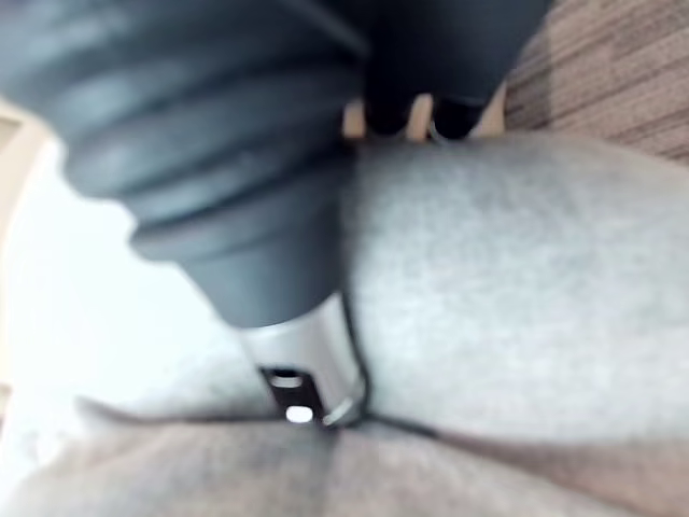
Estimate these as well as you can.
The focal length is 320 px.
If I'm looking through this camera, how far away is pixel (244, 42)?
approx. 6.2 centimetres
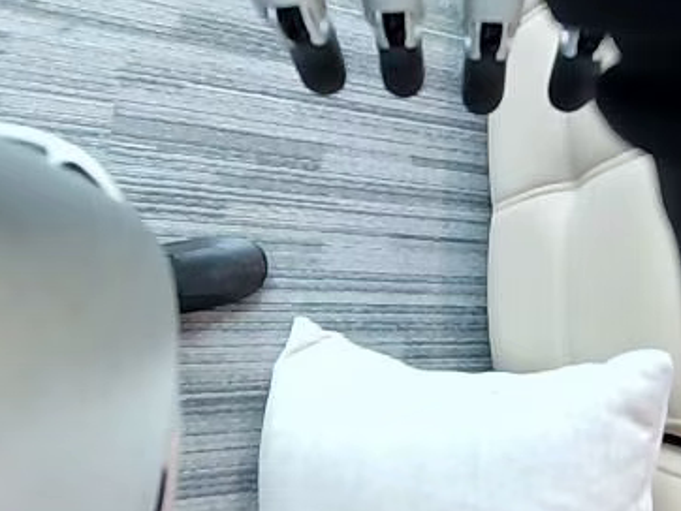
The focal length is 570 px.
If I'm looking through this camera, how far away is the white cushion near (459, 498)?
approx. 35.9 centimetres
